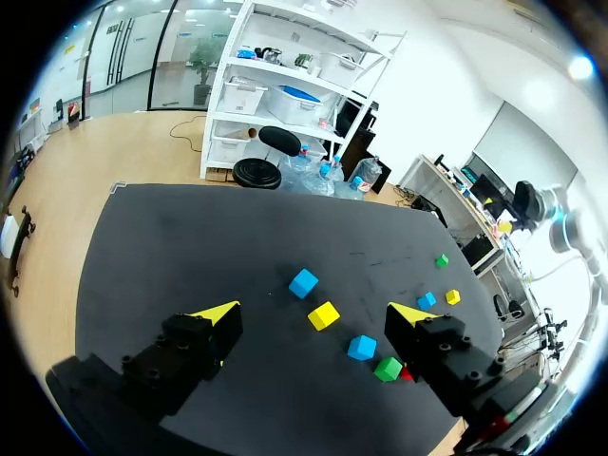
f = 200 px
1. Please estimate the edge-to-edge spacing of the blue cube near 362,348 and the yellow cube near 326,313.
1.8 inches
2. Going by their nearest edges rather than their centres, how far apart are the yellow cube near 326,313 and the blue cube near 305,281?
1.1 inches
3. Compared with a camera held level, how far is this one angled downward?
42 deg
